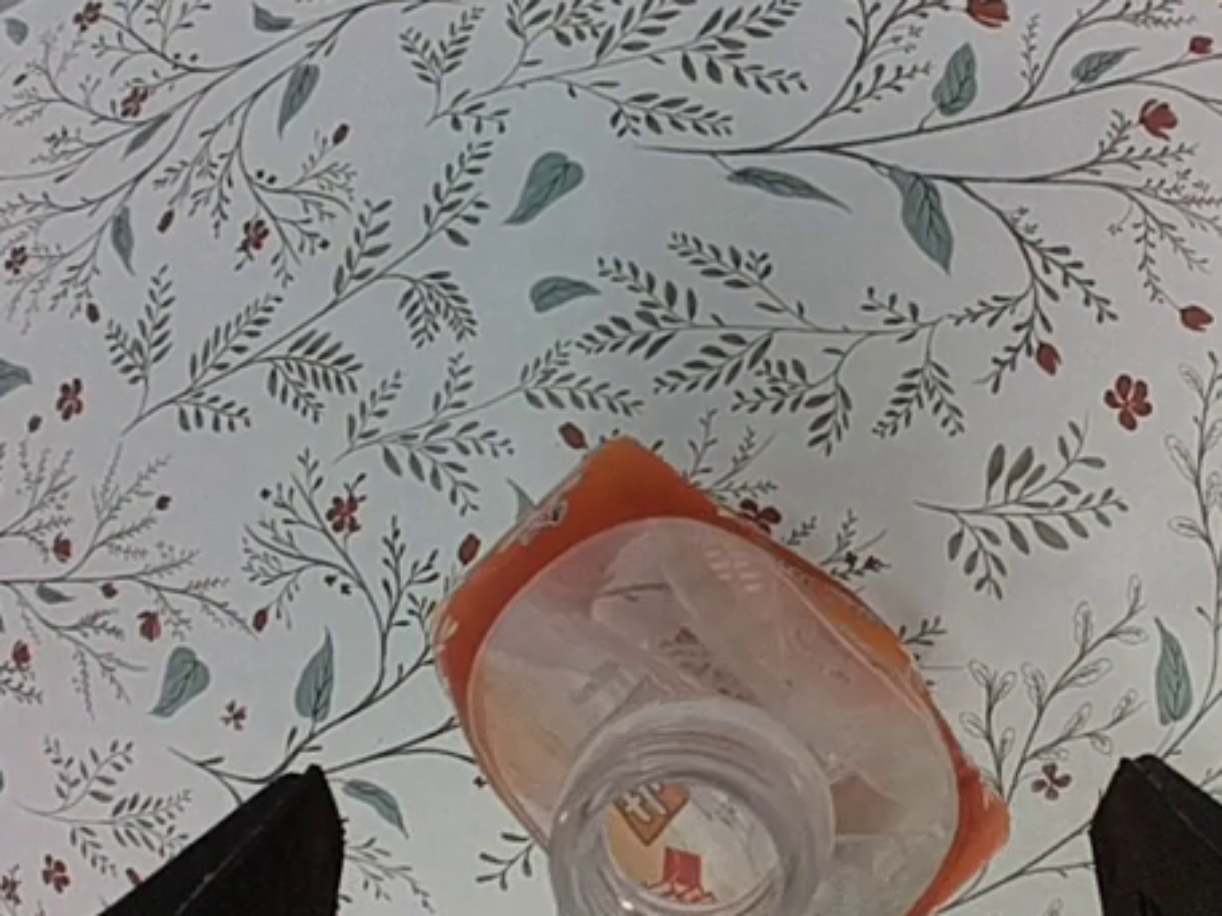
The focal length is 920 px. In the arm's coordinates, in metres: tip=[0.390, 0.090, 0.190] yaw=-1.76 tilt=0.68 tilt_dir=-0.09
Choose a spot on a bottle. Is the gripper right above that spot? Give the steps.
Bottle: at (750, 796)
Spot straight below the gripper: (730, 784)
Offset right in the picture: about 0.003 m
Offset up in the picture: about -0.003 m
Picture right, in the arm's axes = (cos(yaw), sin(yaw)) = (cos(-1.76), sin(-1.76)) = (-0.188, -0.982)
Picture up, in the arm's axes = (-sin(yaw), cos(yaw)) = (0.982, -0.188)
Move = offset right * picture right + offset up * picture up = 0.003 * (-0.188, -0.982) + (-0.003) * (0.982, -0.188) = (-0.004, -0.002) m
Target = tip + move = (0.390, 0.090) + (-0.004, -0.002) = (0.386, 0.088) m
Distance to move = sqrt((-0.004)^2 + (-0.002)^2) = 0.004 m
Lined up (within 0.02 m)? 0.004 < 0.02, so yes
